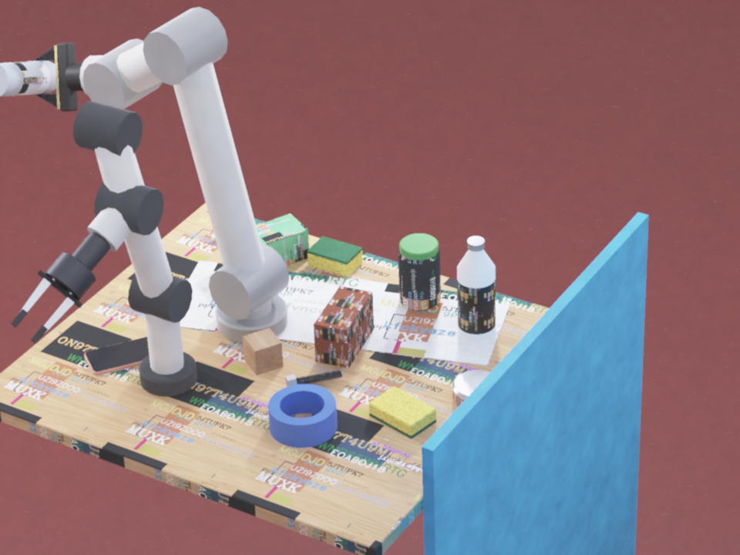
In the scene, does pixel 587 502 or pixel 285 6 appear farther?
pixel 285 6

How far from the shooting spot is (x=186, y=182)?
622.0cm

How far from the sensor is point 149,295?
399.5 centimetres

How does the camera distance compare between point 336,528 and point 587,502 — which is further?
point 587,502

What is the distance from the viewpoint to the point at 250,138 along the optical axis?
20.992 feet

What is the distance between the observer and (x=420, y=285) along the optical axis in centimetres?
424.7

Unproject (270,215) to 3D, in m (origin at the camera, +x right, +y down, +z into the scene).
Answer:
(-0.257, -0.160, 6.072)

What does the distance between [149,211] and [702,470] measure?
1856mm

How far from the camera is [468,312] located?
417.1 centimetres

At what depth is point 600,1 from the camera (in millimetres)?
6996

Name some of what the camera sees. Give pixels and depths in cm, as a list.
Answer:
- bottle (27,78): 424.9 cm
- box (344,327): 410.8 cm

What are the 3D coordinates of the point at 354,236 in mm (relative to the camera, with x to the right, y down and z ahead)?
(-38, -104, 5977)

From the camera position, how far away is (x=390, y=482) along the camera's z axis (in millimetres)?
3882

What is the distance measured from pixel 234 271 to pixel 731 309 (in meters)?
1.86

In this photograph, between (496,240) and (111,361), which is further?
(496,240)

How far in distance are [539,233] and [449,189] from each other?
0.32m

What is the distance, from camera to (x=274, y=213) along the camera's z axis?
6077mm

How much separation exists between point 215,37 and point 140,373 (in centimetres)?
59.8
